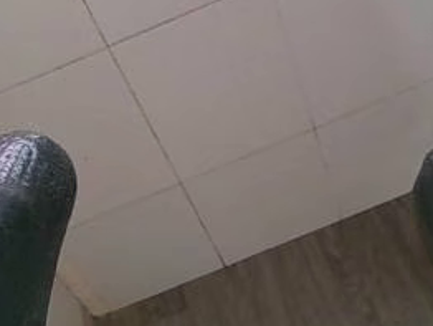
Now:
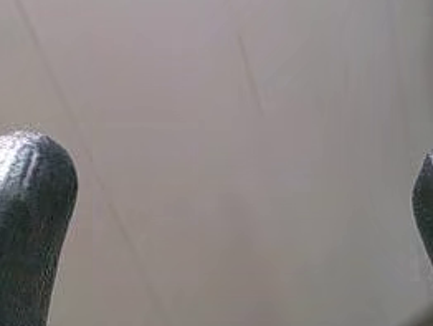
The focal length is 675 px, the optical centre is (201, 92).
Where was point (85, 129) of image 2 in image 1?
out of view
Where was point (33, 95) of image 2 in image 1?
out of view
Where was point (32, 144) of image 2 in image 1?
on the gripper
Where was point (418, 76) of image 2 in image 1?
out of view
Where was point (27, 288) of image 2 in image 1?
on the gripper
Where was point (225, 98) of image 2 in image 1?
out of view
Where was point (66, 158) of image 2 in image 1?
on the gripper
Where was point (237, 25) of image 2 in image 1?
out of view
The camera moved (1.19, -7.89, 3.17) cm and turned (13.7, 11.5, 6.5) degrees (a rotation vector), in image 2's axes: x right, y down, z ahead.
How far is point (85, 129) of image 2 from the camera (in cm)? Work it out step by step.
Match in image 1: out of view, so can't triangulate
Depth by eye ≈ 65.5 cm
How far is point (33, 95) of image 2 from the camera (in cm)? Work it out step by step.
Match in image 1: out of view, so can't triangulate
Depth by eye ≈ 61.8 cm
